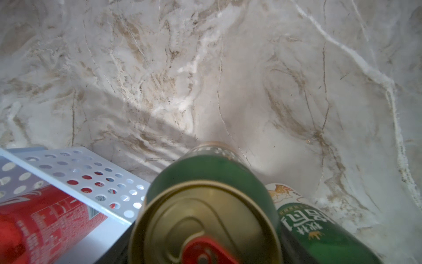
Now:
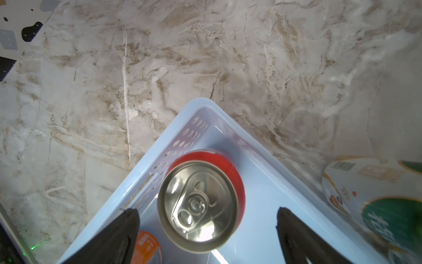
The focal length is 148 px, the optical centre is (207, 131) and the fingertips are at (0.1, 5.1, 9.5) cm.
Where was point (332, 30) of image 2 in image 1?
[169, 19]
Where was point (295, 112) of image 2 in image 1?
[155, 113]
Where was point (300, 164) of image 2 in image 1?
[171, 162]
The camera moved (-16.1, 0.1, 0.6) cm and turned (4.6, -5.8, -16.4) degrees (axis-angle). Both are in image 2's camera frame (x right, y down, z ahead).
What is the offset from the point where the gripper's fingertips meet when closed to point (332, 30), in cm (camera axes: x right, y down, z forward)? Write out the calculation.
Same point in image 1: (169, 19)
Lens distortion: small
Corrected for the turn = (169, 19) rotated by (-4.6, 5.8, 16.4) degrees = (215, 34)
Disparity in x = 215 - 332 = -117 px
Pixels from centre = 215 - 207 = 8 px
Depth = (focal length * move right - pixels from centre * move ahead) / disparity = (148 * (-16.1) - 8 * 0.6) / (-117) = (-2382.8 - 4.8) / (-117) = -2387.6 / (-117) = 20.4 cm
Right of the camera ≈ 17.2 cm
Down from the camera ≈ -13.0 cm
Offset = (right, down, depth) - fingertips = (17.2, -13.0, 20.4) - (0.1, 5.1, 9.5) = (17.1, -18.1, 10.9) cm
Between the fingers? no
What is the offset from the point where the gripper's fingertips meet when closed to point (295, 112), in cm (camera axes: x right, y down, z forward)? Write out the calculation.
Same point in image 1: (155, 113)
Lens distortion: small
Corrected for the turn = (155, 113) rotated by (-4.6, 5.8, 16.4) degrees = (177, 114)
Disparity in x = 177 - 295 = -118 px
Pixels from centre = 177 - 207 = -30 px
Depth = (focal length * move right - pixels from centre * move ahead) / disparity = (148 * (-16.1) - (-30) * 0.6) / (-118) = (-2382.8 - (-18)) / (-118) = -2364.8 / (-118) = 20.0 cm
Right of the camera ≈ 11.8 cm
Down from the camera ≈ -2.4 cm
Offset = (right, down, depth) - fingertips = (11.8, -2.4, 20.0) - (0.1, 5.1, 9.5) = (11.7, -7.5, 10.5) cm
Between the fingers? no
